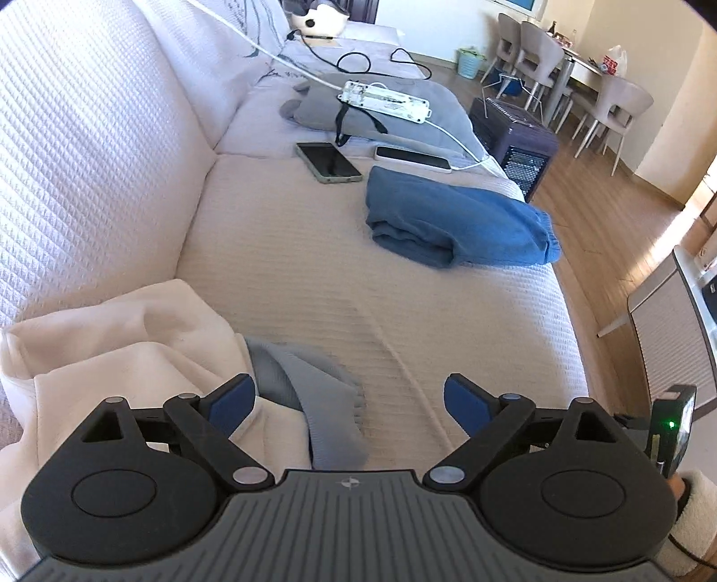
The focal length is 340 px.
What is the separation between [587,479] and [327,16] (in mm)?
1681

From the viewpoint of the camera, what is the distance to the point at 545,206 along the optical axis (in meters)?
1.35

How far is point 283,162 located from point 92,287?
1.324 ft

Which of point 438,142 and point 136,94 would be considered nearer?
point 136,94

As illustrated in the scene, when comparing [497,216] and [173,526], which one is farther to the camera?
[497,216]

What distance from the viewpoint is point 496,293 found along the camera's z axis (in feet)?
1.48

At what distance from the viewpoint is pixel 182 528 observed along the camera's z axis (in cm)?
4.3

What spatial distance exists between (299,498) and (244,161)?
0.59 meters

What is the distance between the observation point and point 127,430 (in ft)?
0.23

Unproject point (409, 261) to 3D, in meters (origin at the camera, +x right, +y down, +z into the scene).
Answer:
(0.086, -0.057, 0.457)

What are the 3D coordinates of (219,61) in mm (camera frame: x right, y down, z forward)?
(-248, -472, 495)

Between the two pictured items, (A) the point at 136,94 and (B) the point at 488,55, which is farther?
(B) the point at 488,55

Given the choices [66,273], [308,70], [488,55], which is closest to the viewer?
[66,273]

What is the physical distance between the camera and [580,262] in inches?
45.71

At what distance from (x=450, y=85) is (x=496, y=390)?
2823 mm

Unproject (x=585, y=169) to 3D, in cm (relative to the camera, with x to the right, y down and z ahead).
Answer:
(170.3, -95.1, 180.7)

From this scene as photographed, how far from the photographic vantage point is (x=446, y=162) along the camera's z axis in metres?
0.62

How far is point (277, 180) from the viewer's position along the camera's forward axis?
1.698 ft

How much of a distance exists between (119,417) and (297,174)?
52.5 centimetres

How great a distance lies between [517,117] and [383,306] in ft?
2.94

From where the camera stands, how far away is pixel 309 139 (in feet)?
1.99

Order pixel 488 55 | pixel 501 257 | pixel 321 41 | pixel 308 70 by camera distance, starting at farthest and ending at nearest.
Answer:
pixel 488 55 → pixel 321 41 → pixel 308 70 → pixel 501 257

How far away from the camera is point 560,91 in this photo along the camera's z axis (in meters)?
1.77
